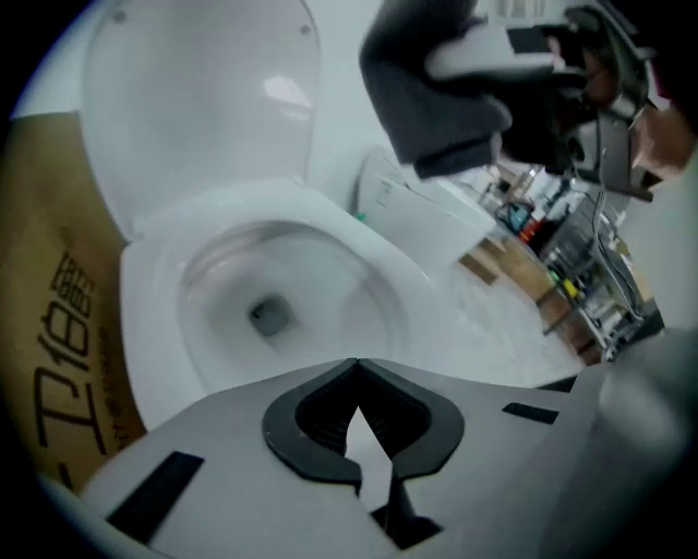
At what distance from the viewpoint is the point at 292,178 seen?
0.30 metres

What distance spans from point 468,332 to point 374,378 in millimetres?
793

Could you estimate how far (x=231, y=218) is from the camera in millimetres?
243

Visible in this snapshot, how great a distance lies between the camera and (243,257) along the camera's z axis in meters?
0.31

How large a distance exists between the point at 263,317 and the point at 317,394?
349 millimetres

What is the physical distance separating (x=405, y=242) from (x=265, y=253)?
1.909ft

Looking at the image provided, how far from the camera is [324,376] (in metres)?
0.08

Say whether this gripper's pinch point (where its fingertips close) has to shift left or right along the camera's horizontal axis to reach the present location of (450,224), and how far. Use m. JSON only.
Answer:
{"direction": "right", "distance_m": 0.371}

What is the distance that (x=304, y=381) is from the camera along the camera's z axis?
7.4cm

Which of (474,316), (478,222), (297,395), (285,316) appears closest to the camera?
(297,395)

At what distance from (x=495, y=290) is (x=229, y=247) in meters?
1.41

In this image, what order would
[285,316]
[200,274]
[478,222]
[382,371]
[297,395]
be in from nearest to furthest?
1. [297,395]
2. [382,371]
3. [200,274]
4. [285,316]
5. [478,222]

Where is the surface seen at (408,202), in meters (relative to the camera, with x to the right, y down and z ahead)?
(0.226, -0.315, 0.621)

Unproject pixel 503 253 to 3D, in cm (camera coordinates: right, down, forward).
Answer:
(117.5, -19.8, 101.7)

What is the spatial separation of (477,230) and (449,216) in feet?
0.43

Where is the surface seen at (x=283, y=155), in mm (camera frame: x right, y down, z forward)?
(-135, -236, 257)

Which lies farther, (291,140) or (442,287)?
(442,287)

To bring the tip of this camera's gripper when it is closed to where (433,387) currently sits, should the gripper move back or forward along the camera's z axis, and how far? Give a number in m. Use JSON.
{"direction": "back", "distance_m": 0.043}

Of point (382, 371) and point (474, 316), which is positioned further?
point (474, 316)

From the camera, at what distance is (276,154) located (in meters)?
0.25

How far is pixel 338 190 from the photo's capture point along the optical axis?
76.4cm

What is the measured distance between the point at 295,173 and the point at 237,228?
0.16m

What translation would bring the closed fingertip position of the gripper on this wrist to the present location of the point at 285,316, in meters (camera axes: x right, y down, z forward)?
(-0.171, 0.036, 0.262)

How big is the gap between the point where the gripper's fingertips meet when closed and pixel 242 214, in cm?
30.5

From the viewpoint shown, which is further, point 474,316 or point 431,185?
point 474,316

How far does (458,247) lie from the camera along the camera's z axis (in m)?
0.62

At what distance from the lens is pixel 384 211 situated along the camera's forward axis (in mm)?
710
